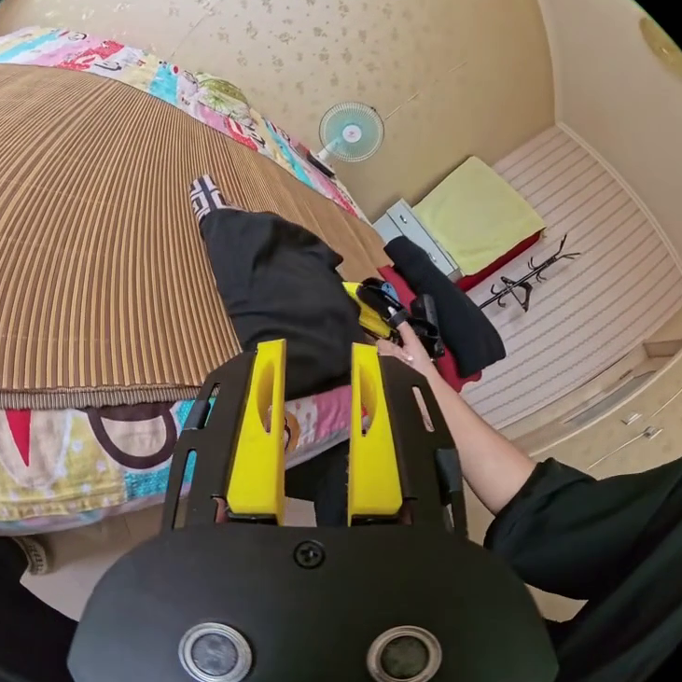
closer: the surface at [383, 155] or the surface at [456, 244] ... The surface at [383, 155].
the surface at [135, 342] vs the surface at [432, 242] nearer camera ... The surface at [135, 342].
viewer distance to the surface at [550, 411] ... 2.37 meters.
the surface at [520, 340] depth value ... 2.62 meters.
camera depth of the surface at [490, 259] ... 2.49 meters.
